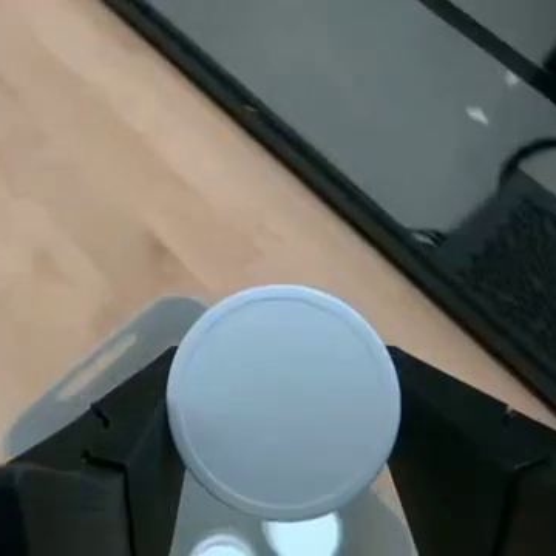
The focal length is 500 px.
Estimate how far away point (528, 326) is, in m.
0.36
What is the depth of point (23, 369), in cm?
35.3
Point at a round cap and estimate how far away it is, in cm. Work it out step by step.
Location: (281, 383)
Edge pixels: (283, 286), (283, 519)
Apparent span = 519 - 286 = 233 px
Actual span ~ 3.7 cm
Depth = focal length * actual span / apparent span = 500 * 3.7 / 233 = 7.9 cm
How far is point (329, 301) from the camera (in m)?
0.08
